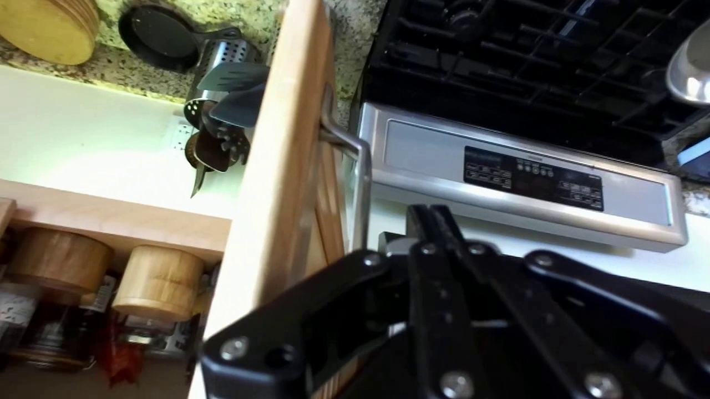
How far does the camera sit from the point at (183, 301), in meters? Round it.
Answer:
0.47m.
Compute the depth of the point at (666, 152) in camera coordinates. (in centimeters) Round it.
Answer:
101cm.
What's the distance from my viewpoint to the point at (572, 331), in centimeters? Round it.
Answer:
8cm.
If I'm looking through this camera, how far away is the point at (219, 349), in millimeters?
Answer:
84mm.
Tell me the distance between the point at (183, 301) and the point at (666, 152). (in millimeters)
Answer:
1128mm.
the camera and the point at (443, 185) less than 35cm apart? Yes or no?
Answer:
No.
